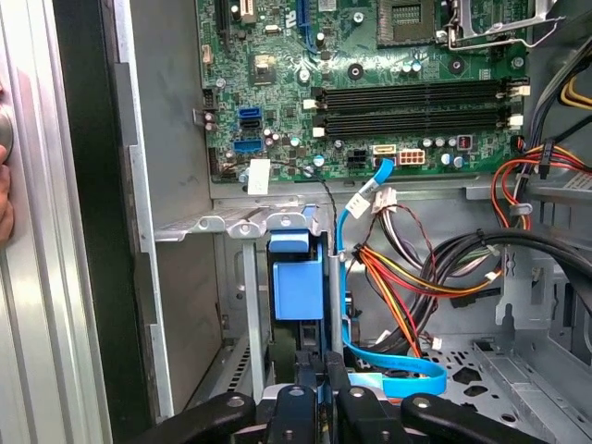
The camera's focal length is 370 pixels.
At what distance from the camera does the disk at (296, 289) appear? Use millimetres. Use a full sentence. Measured from the camera, the disk at (296, 289) is 160mm away.
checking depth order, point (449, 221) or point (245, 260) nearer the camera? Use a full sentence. Of point (245, 260) and point (449, 221), the one nearer the lens is point (245, 260).
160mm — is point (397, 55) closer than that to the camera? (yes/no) no
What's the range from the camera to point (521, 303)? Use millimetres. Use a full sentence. The distance between the lens and point (521, 303) is 251mm.
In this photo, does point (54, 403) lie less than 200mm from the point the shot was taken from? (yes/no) no
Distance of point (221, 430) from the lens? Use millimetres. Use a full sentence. Point (221, 430) is at a depth of 94mm.
